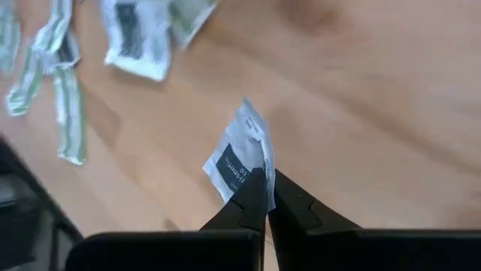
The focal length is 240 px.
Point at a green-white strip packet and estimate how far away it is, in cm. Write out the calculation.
Position in the image: (69, 98)
Endpoints: (67, 69), (72, 163)
Size in the image = √((72 - 67)² + (163 - 69)²) = 94 px
True size ≈ 8.3 cm
Distance from the camera = focal length × true size / size in the image = 240 × 8.3 / 94 = 21.2 cm
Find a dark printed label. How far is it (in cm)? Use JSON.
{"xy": [234, 172], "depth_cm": 11.9}
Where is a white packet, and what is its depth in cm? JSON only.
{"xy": [136, 19], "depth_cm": 16.3}
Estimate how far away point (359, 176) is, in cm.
11.4
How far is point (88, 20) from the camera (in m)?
0.193
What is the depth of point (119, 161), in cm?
19.4
